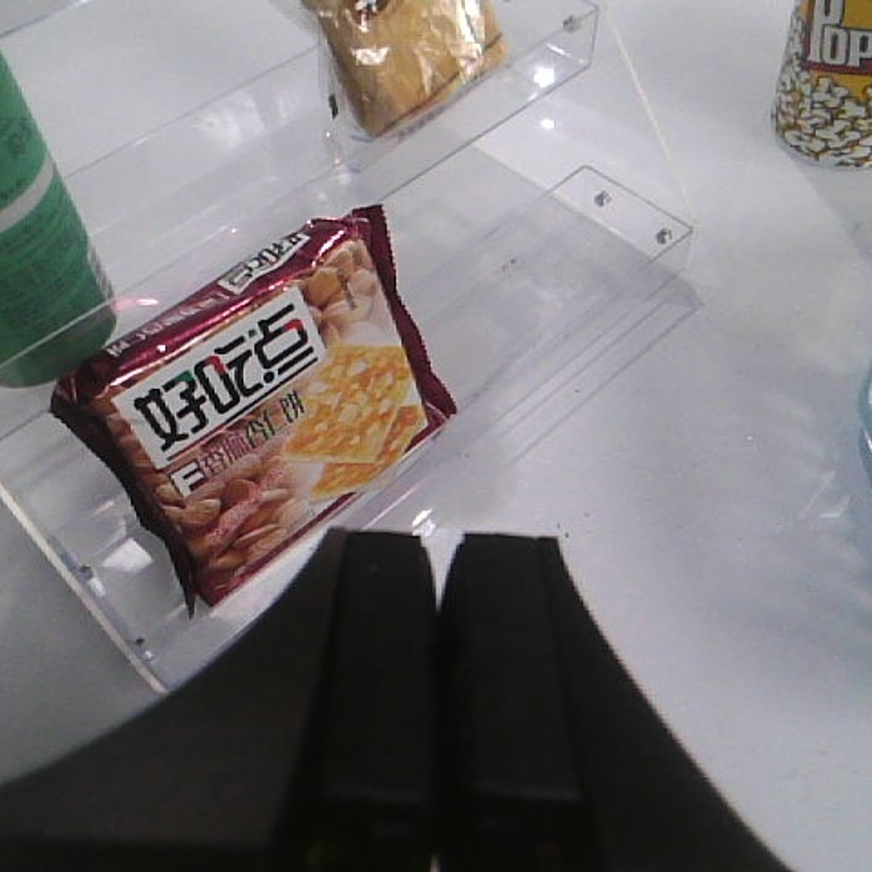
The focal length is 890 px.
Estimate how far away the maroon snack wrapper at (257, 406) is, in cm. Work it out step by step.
Physical size: about 13.6 cm
Edge pixels: (130, 496), (403, 303)
Apparent size = sqrt((403 - 130)^2 + (496 - 303)^2) = 334 px
Depth = focal length * physical size / apparent size = 890 * 13.6 / 334 = 36.2 cm
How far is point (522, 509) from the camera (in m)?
0.421
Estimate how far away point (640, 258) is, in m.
0.517
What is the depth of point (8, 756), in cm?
36.3
